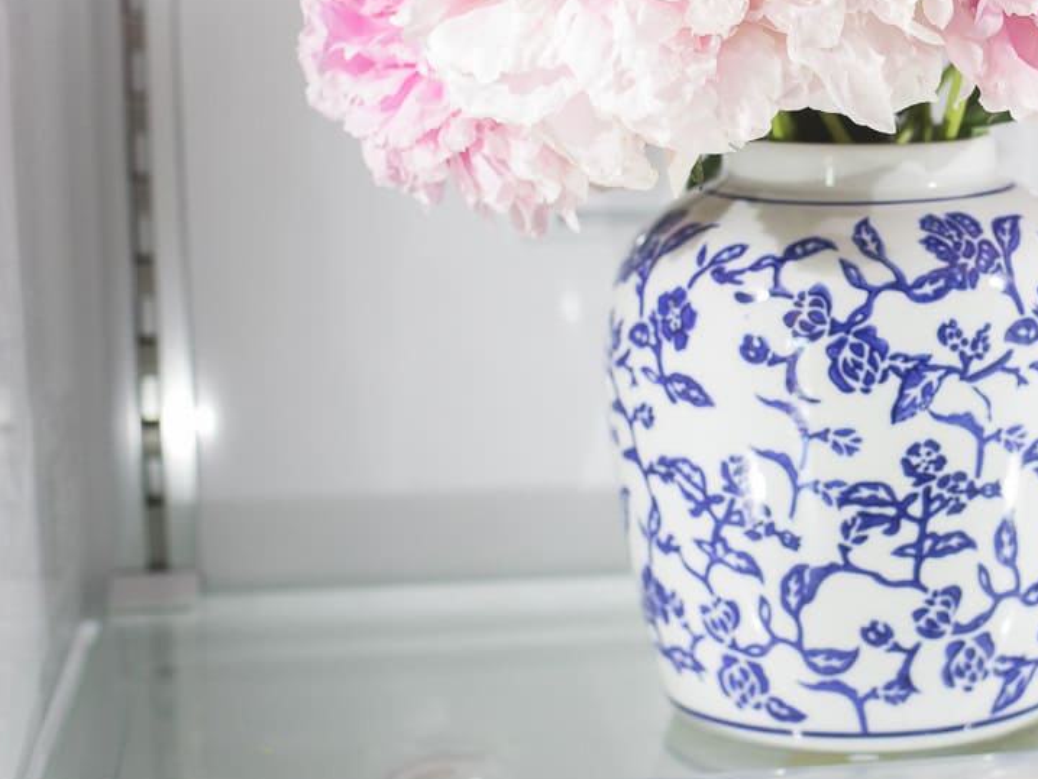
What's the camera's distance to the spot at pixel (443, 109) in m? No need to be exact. It's roughly 0.86 meters from the lens.
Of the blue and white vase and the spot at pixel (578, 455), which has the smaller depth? The blue and white vase, it seems.
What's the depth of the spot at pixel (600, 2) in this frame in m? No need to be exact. Roughly 0.81 meters.
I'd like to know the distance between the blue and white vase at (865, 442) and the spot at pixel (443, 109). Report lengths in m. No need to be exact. That's roughly 0.15 meters.
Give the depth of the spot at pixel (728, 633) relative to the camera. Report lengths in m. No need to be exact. Around 0.91 meters.
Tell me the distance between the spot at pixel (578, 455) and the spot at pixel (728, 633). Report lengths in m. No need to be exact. I'd say 0.20 meters.
